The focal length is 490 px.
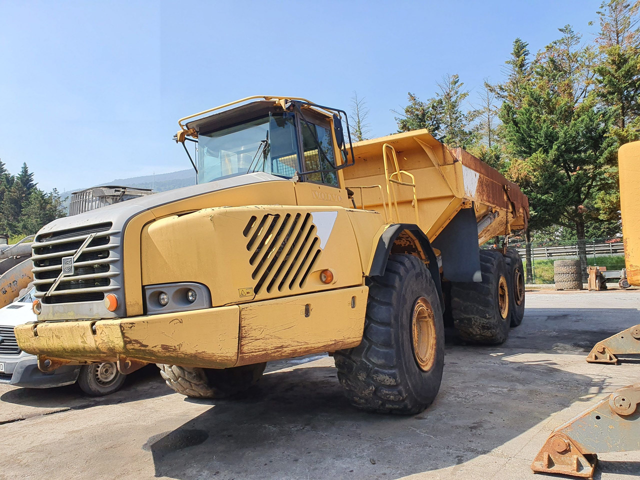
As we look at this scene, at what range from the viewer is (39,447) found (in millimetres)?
4258

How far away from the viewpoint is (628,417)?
2.97 m

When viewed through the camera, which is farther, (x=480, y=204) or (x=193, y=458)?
(x=480, y=204)

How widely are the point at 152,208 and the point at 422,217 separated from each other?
4.23 m

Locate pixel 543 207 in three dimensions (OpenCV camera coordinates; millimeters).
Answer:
(9616, -1408, 21203)

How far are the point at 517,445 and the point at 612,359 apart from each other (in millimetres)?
3390

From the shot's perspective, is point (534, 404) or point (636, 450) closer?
point (636, 450)

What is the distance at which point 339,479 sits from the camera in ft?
10.3

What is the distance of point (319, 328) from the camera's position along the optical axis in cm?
363

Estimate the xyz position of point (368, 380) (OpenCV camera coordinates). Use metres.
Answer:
(0.40, 1.14, 4.01)

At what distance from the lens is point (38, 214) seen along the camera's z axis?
2009 inches

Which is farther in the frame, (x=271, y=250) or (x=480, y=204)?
(x=480, y=204)

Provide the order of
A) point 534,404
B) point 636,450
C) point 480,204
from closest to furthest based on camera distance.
point 636,450 → point 534,404 → point 480,204

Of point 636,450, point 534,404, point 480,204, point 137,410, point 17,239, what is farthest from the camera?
point 17,239

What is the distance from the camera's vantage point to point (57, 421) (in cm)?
516

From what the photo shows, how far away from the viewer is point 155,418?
489 cm

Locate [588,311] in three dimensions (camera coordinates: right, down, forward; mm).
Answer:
(6086, 1613, 11172)

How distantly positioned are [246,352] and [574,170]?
2178cm

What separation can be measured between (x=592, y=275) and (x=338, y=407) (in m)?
16.3

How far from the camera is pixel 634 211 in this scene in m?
2.94

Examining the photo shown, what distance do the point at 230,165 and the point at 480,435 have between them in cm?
311

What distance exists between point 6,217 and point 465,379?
65.2 metres

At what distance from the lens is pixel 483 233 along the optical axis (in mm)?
8664
